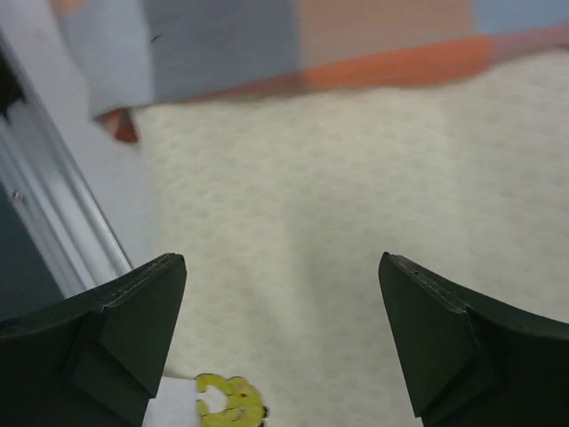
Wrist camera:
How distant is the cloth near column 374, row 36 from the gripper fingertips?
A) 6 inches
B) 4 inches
A
